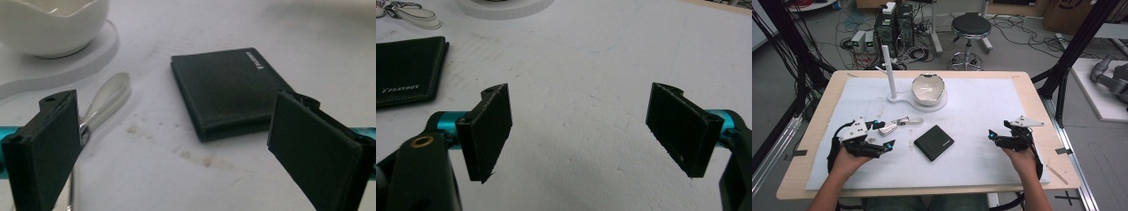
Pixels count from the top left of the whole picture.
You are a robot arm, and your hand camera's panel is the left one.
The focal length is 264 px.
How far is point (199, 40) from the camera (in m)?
0.338
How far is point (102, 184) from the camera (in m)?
0.188
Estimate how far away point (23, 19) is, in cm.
23.6
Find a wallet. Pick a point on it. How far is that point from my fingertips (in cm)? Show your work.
Where the fingertips would meet: at (174, 120), depth: about 11.4 cm
Wallet: at (230, 90), depth: about 23.6 cm
Ahead = object depth - fingertip depth = 23.6 - 11.4 = 12.2 cm
Right of the fingertips: about 6.2 cm
Down from the fingertips: about -1.9 cm
Distance = sqrt(ahead^2 + right^2 + down^2) = sqrt(12.2^2 + 6.2^2 + (-1.9)^2) = 13.8 cm
